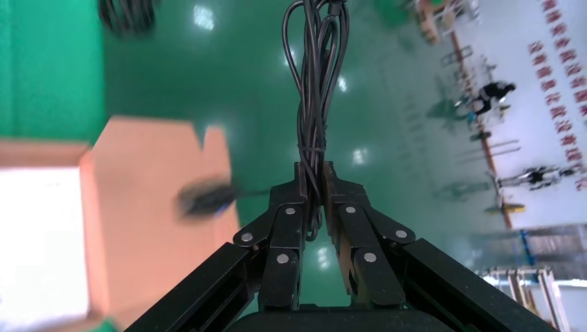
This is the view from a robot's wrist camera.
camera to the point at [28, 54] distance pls About 44.7 centimeters
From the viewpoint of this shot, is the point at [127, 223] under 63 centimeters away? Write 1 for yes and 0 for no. 1
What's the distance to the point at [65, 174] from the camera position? About 44.4 centimeters
